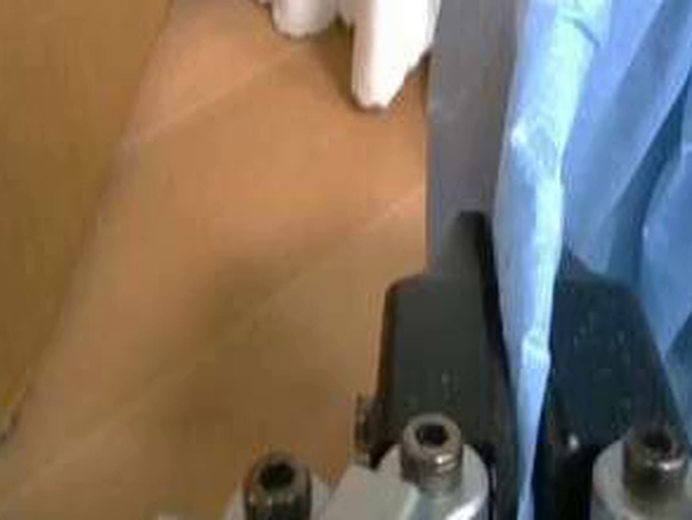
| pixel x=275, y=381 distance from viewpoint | 475 millimeters |
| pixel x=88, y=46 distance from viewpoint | 470 millimeters |
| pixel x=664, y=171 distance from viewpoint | 183 millimeters |
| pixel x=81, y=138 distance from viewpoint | 481 millimeters |
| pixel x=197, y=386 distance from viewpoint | 472 millimeters |
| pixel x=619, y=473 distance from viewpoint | 88 millimeters |
